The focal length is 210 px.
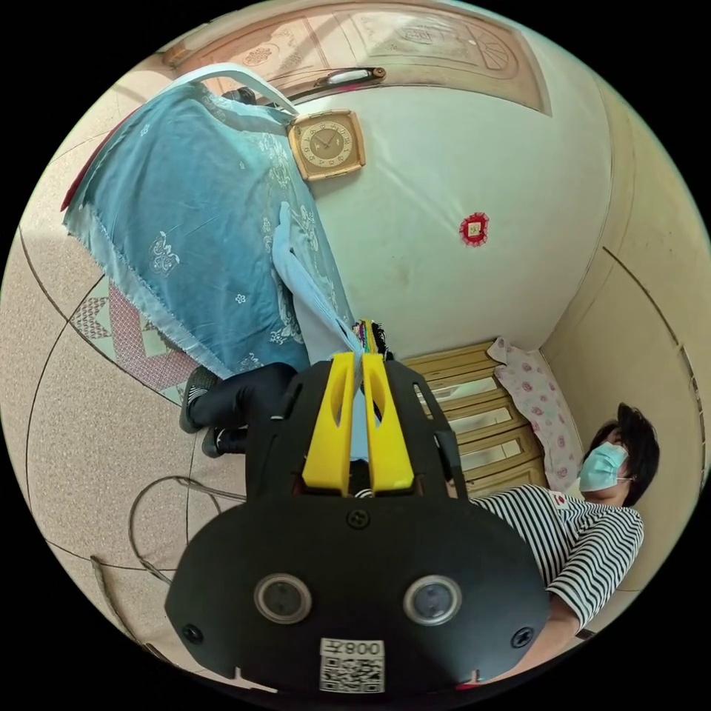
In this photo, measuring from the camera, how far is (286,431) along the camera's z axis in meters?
0.076

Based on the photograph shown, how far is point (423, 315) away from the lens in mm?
2208

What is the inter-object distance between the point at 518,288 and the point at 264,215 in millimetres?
2591

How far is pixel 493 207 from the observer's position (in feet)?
3.927

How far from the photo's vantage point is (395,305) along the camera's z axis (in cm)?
205.3

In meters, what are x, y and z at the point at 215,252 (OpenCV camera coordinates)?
(-0.323, -0.245, 0.366)

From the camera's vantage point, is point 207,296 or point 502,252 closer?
point 207,296

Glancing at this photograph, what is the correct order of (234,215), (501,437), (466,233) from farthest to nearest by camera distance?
(501,437) > (466,233) > (234,215)

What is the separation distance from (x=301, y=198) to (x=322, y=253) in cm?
36.3

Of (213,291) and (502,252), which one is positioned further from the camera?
(502,252)

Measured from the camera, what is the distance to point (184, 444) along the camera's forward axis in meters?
0.697

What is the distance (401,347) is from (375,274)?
1.173 metres

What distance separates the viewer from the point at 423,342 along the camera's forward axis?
102.72 inches

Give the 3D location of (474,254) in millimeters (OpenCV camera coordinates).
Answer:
(1069, -976, 1575)

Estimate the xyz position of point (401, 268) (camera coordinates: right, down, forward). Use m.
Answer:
(0.383, -0.816, 1.701)

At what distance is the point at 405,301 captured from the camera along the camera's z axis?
79.53 inches

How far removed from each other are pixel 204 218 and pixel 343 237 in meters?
1.318

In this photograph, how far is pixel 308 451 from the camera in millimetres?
70

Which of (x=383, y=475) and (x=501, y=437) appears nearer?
(x=383, y=475)

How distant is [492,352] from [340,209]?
2548mm

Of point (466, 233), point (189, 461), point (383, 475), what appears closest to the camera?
point (383, 475)

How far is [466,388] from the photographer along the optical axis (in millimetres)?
2422

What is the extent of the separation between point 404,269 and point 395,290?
0.245 m
